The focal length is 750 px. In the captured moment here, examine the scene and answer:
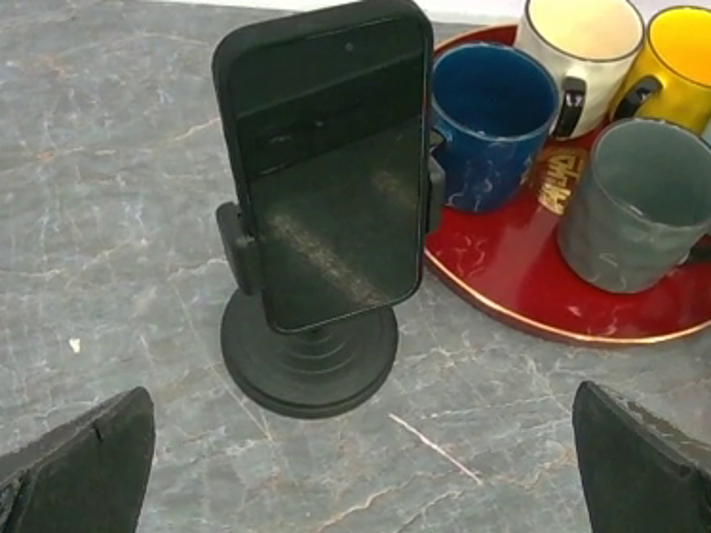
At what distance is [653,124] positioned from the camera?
48.6 centimetres

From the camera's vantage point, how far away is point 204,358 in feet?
1.530

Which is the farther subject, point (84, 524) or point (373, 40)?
point (373, 40)

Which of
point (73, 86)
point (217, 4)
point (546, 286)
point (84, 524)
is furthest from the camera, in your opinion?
point (217, 4)

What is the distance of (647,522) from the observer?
107 mm

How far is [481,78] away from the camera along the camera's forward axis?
0.527m

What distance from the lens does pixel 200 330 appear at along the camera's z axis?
1.566 ft

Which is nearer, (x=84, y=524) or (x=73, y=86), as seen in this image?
(x=84, y=524)

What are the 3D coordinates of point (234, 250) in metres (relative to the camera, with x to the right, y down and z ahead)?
(-0.048, -0.006, 0.297)

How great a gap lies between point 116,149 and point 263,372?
0.714 ft

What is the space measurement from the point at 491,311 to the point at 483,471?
0.103 metres

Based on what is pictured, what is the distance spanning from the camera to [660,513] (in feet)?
0.336

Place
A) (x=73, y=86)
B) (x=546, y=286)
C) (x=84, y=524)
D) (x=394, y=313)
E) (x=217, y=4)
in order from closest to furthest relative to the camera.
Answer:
(x=84, y=524)
(x=394, y=313)
(x=546, y=286)
(x=73, y=86)
(x=217, y=4)

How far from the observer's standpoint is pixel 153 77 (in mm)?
597

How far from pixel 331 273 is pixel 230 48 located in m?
0.115

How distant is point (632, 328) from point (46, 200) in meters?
0.411

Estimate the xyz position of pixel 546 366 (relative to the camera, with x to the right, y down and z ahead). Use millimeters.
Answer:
(126, 66, 484)

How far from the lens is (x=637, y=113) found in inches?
21.47

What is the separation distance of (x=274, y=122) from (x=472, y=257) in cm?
28.5

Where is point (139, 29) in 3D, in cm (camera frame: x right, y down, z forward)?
(-17.6, -19.3, 62.4)

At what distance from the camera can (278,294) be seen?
32.3 centimetres

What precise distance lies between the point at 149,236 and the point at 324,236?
0.242 metres

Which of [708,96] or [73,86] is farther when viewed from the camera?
[73,86]
